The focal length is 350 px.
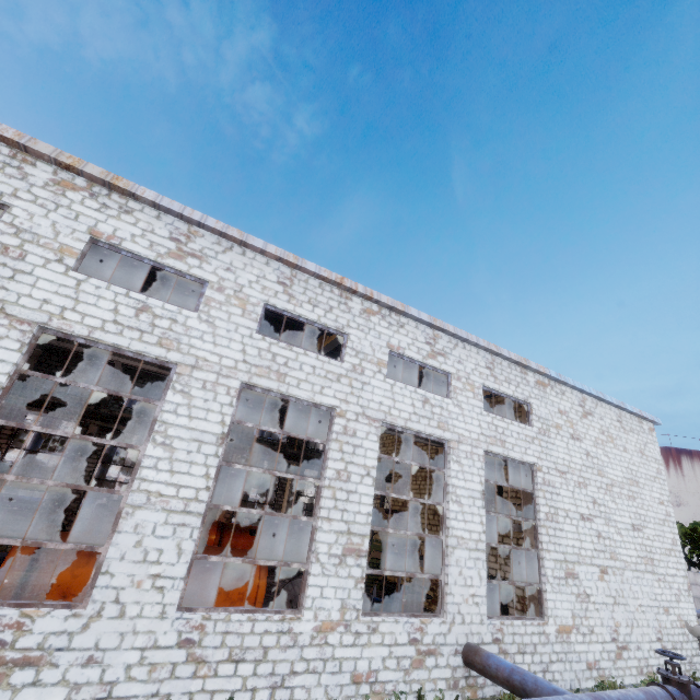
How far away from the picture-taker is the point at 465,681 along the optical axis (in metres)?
9.78

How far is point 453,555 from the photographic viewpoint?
428 inches

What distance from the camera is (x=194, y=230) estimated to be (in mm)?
10094

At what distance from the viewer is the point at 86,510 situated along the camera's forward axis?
2169cm

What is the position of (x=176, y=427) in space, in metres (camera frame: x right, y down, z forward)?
(-4.13, 1.83, 8.33)

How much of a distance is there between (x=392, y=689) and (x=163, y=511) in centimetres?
727

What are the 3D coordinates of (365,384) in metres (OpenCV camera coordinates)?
(0.51, 1.11, 11.27)

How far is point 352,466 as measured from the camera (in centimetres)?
1017

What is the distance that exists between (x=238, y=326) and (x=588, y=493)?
1583cm

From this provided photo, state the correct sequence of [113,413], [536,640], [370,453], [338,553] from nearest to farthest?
1. [338,553]
2. [370,453]
3. [536,640]
4. [113,413]

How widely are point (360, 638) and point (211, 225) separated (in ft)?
38.4

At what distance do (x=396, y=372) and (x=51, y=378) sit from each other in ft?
44.9

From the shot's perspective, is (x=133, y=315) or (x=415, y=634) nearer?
(x=133, y=315)

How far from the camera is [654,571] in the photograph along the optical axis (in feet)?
50.8

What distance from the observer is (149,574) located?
726 cm

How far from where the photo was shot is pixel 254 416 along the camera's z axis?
27344 millimetres

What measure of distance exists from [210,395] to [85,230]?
202 inches

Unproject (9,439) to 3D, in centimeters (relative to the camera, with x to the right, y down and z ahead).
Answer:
(-1976, 517, 2030)

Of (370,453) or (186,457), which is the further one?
(370,453)

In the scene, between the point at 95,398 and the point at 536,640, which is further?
the point at 95,398

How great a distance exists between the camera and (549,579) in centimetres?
1243

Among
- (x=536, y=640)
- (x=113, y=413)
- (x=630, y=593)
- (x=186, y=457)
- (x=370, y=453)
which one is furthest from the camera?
(x=113, y=413)

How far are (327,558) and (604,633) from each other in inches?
464
